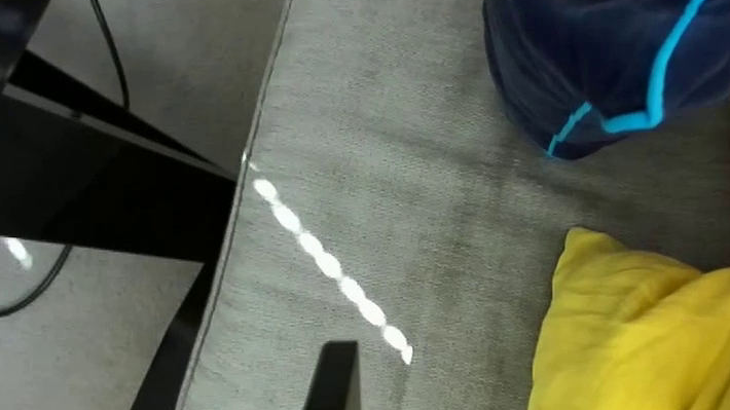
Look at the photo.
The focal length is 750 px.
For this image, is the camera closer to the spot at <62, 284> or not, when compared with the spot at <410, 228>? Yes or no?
no
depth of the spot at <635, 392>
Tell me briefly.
Roughly 43.6 centimeters from the viewpoint.
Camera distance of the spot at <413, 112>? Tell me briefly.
The depth is 62.6 centimeters.
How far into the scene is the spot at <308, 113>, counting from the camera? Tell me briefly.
The depth is 65.7 centimeters.
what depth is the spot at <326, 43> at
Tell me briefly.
Maybe 65.8 centimeters.
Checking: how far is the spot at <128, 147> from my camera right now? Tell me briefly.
Close to 65.2 centimeters.
